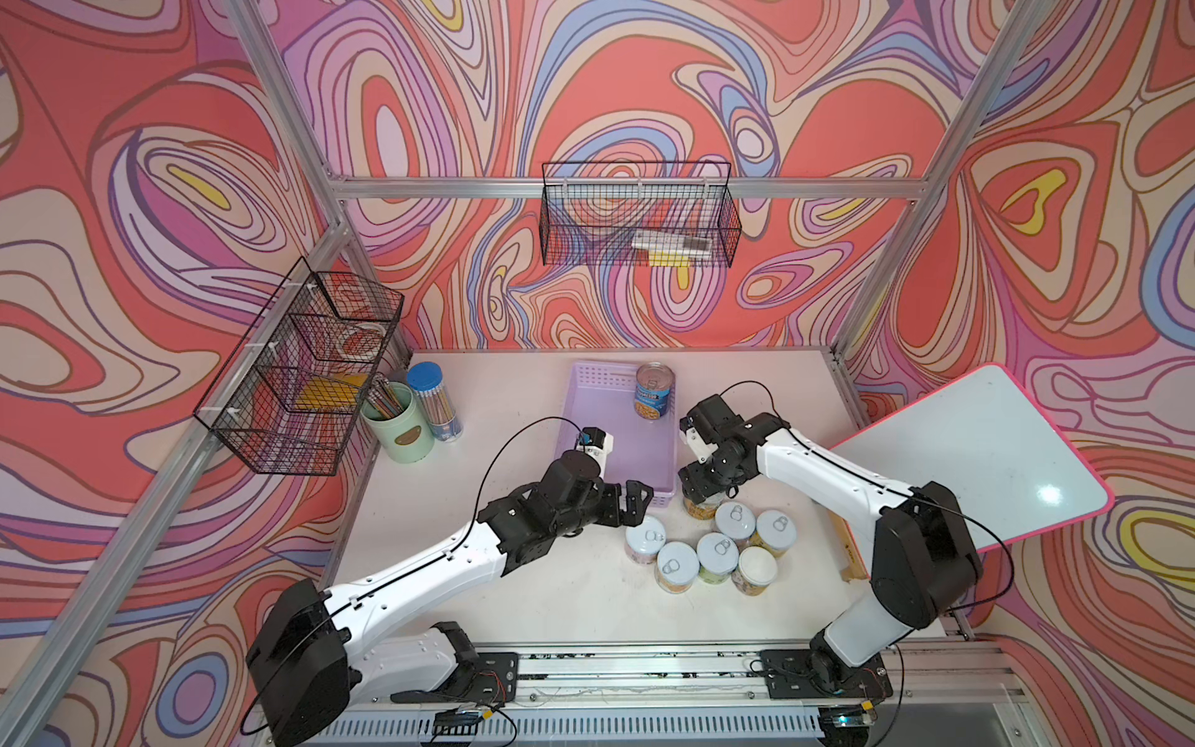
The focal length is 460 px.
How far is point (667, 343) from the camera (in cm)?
125.3
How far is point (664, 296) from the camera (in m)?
1.15
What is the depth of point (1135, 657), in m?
0.58
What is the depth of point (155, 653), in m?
0.57
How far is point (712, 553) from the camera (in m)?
0.83
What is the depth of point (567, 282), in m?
1.10
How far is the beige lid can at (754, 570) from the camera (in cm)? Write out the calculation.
Actual size ≈ 8.9 cm
Opposite edges: (743, 593), (765, 548)
Size in pixels = √((765 - 743)² + (593 - 548)²) = 50 px
Depth = focal length × actual size / size in pixels = 460 × 8.9 / 50 = 81.9 cm
